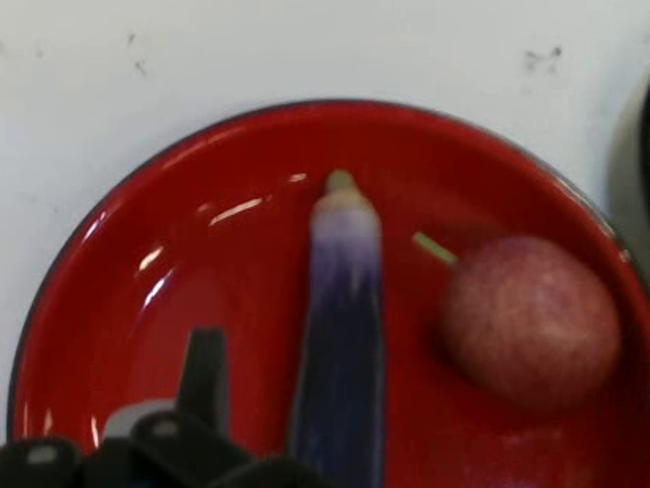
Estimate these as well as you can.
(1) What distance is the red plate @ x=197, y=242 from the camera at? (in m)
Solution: The red plate @ x=197, y=242 lies at roughly 0.414 metres from the camera.
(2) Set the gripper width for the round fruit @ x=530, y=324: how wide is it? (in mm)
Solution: Measured across, the round fruit @ x=530, y=324 comes to 63 millimetres.
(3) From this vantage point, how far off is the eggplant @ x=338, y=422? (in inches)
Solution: The eggplant @ x=338, y=422 lies at roughly 13.3 inches from the camera.
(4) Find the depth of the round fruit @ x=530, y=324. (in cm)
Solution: From where the picture was taken, the round fruit @ x=530, y=324 is about 33.1 centimetres away.
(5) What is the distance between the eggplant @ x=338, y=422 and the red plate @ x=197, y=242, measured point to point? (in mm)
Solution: From the eggplant @ x=338, y=422 to the red plate @ x=197, y=242 it is 111 millimetres.
